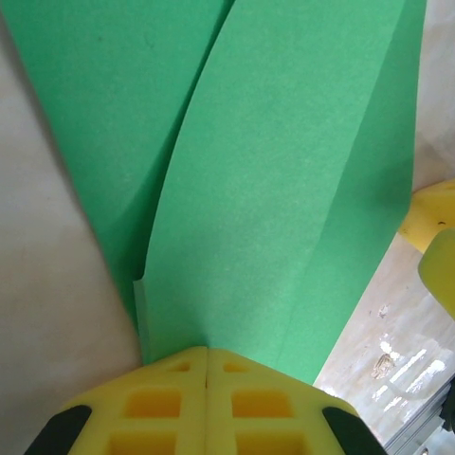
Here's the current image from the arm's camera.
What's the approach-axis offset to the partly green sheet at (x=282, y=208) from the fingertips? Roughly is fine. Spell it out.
One centimetre

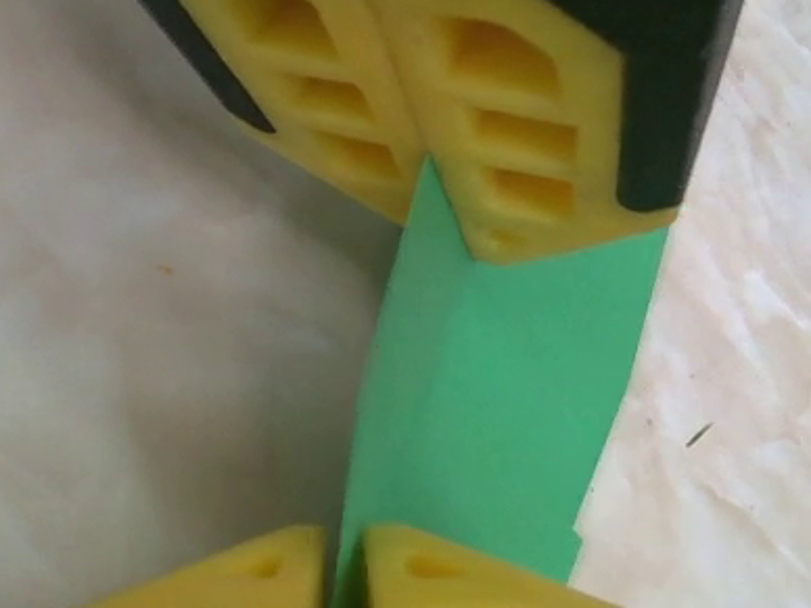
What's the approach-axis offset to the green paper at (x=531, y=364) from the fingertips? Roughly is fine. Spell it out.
Four centimetres

